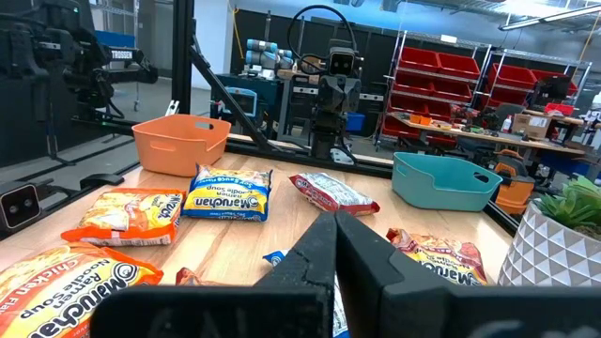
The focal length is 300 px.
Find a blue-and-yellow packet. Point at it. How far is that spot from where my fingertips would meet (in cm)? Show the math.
Where the fingertips would meet: at (331, 222), depth ≈ 10.9 cm
Blue-and-yellow packet: at (228, 196), depth ≈ 45.1 cm
Ahead = object depth - fingertip depth = 45.1 - 10.9 = 34.2 cm
Right of the fingertips ≈ -11.9 cm
Down from the fingertips ≈ 2.1 cm
Total distance = √(ahead² + right² + down²) = √(34.2² + (-11.9)² + 2.1²) = 36.3 cm
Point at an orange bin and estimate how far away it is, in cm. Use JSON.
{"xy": [180, 141], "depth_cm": 54.0}
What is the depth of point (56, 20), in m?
0.633
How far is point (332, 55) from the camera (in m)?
0.587
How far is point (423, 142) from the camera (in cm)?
305.5
